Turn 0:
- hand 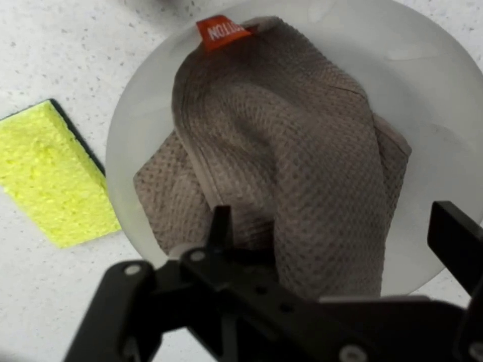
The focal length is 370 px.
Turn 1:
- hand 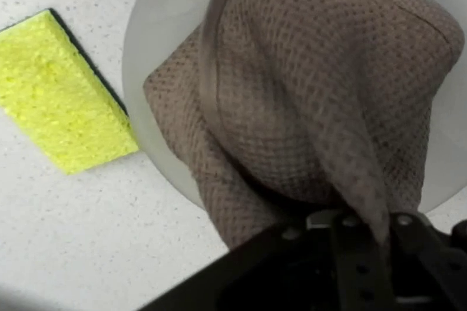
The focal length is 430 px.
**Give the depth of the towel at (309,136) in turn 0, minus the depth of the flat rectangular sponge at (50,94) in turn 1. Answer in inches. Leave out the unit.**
-5.2

